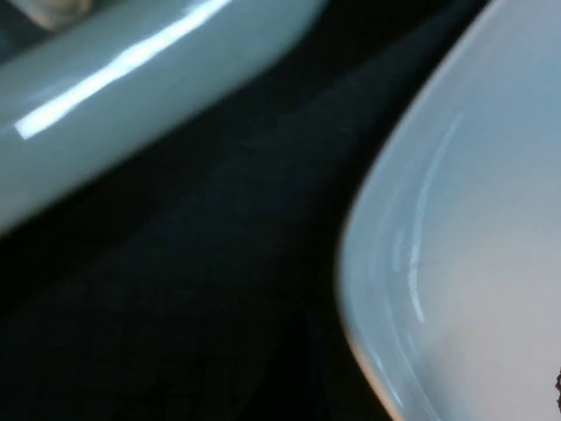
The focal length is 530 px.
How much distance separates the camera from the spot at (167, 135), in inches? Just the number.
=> 5.5
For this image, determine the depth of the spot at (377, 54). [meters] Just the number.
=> 0.158
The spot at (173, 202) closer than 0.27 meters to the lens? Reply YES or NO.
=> YES.
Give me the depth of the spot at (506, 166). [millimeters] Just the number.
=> 169
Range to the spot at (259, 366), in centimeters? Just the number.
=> 14.6
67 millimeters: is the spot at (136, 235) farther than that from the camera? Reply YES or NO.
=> YES.
